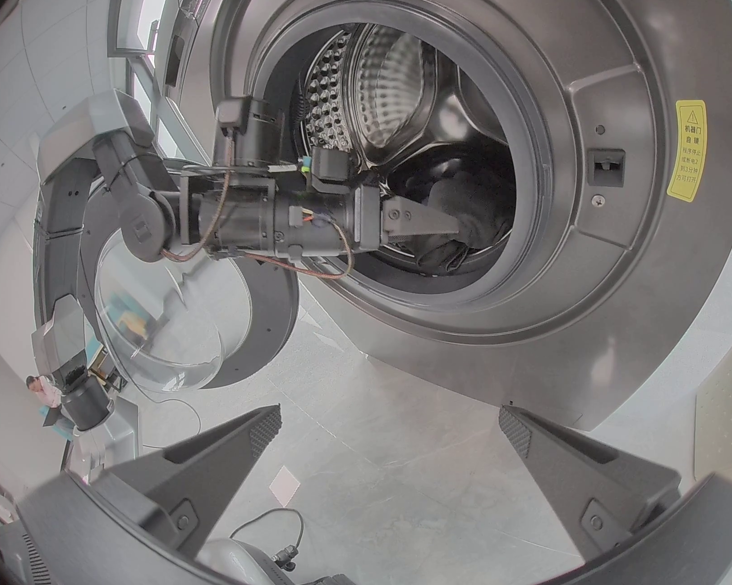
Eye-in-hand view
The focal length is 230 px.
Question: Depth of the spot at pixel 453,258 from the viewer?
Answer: 30.2 centimetres

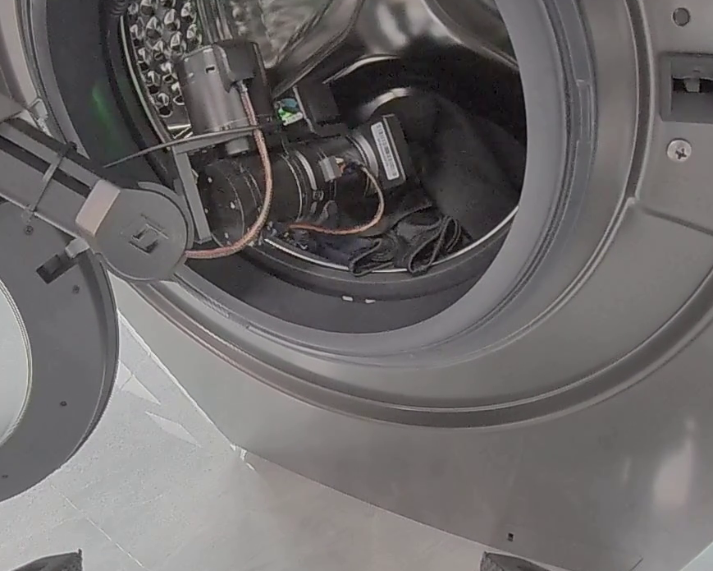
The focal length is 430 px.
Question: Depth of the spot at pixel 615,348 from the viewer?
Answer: 19.2 centimetres

